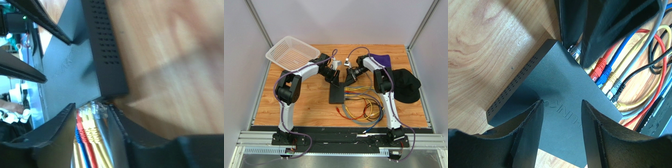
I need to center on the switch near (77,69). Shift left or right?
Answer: left
